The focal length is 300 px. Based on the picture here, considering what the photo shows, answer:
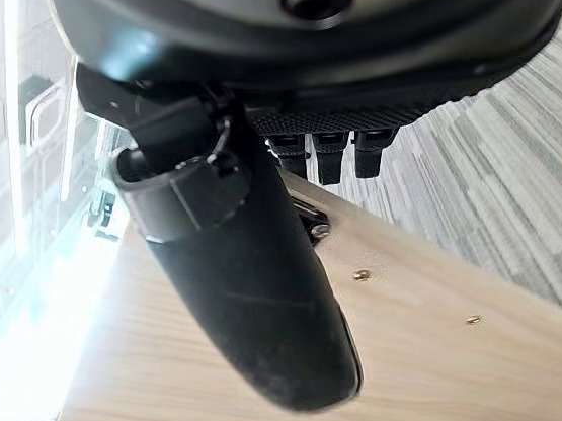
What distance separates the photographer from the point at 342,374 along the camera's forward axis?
8.2 cm

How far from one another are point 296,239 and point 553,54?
113.3cm

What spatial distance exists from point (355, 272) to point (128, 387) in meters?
0.127

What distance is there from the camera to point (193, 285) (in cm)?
6.2

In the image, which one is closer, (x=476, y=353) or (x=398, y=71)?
(x=398, y=71)

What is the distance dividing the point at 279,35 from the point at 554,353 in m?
0.215

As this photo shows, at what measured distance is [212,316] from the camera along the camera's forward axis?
6.5 cm

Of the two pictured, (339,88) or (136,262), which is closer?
(339,88)

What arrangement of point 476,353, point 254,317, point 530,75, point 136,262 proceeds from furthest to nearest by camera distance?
point 530,75
point 476,353
point 136,262
point 254,317

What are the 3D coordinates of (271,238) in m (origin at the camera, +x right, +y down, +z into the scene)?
(-0.002, 0.006, 0.064)

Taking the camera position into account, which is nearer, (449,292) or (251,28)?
(251,28)

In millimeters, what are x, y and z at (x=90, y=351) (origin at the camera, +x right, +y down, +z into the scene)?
(-83, 62, 136)

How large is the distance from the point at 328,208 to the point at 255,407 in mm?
131

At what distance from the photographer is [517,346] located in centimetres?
15.4

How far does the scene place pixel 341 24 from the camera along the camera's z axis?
0.045m

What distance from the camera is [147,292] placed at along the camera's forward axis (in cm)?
12.2

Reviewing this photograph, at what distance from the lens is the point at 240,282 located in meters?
0.063

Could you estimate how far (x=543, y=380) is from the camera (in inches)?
6.83

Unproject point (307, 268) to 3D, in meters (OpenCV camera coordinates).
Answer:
(0.006, 0.013, 0.070)

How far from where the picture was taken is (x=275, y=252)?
6.4 centimetres

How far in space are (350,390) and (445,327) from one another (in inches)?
3.40

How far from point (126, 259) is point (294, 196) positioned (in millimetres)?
65

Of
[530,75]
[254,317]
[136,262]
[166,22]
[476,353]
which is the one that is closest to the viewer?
[166,22]
